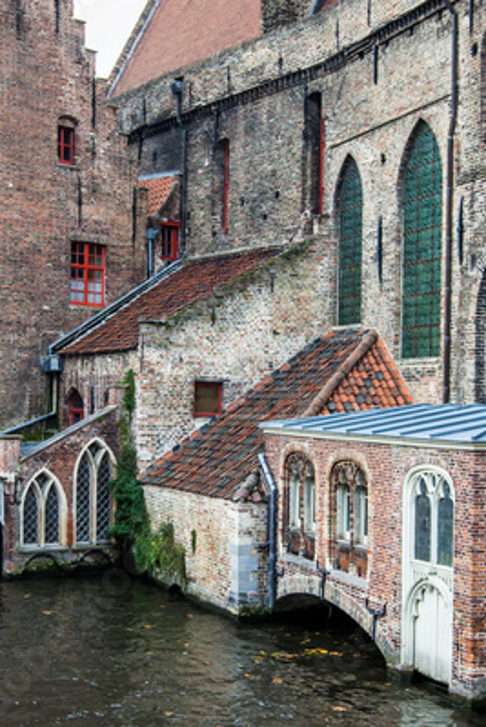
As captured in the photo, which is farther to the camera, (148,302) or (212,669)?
(148,302)

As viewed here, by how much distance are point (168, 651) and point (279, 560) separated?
2.31 metres

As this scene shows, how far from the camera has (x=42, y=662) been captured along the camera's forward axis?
13.5 metres

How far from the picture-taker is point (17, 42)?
22536mm

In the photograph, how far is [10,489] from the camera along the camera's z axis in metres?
18.9

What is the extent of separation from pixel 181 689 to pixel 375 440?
3.49 m

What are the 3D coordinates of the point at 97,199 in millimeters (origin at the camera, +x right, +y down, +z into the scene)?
(-3009, -3377, 24107)

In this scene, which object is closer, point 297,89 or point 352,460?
point 352,460

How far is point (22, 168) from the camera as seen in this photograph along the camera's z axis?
896 inches

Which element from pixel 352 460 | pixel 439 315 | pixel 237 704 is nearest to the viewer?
pixel 237 704

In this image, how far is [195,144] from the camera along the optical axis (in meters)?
24.8

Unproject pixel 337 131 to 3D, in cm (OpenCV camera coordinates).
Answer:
(161, -401, 2077)

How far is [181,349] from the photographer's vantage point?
19.4 m

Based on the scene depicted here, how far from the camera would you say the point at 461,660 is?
11.6 metres

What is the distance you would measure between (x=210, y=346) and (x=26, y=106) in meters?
6.88

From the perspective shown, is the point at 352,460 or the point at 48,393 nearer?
the point at 352,460

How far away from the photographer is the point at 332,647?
47.0 feet

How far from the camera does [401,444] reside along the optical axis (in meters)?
12.8

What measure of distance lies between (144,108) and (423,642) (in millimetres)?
16958

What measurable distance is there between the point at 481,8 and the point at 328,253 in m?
5.27

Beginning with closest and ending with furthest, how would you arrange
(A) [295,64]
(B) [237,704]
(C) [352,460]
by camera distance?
(B) [237,704] < (C) [352,460] < (A) [295,64]

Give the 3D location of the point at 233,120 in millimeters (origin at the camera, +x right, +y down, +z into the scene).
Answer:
(-210, -4812, 23588)

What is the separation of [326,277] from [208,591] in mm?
6447
